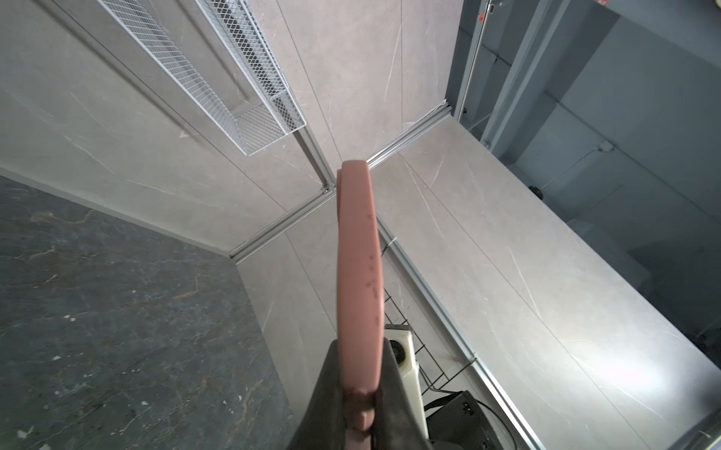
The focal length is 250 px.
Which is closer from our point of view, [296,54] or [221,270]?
[296,54]

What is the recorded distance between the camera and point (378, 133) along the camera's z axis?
85.3 cm

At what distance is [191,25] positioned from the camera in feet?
1.278

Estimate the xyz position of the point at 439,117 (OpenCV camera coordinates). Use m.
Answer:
(0.297, -0.341, 0.941)

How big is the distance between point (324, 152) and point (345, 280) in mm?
729

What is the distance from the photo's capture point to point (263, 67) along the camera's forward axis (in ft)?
1.487

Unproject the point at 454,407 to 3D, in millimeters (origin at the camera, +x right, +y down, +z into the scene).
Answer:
(92, 176, 247)

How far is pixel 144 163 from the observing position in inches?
19.48

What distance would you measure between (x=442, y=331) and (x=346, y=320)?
739 mm

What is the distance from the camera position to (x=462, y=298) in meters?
0.732

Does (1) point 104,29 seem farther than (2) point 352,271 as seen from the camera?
Yes

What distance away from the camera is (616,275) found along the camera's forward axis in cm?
67.2

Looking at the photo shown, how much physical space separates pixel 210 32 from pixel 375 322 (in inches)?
20.57

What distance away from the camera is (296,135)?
2.176 ft

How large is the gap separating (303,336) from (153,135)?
62.0cm

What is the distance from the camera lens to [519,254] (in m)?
0.741

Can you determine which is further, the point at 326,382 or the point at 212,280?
the point at 212,280

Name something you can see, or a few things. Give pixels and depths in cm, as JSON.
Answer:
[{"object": "case", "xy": [359, 273], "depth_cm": 7.0}]
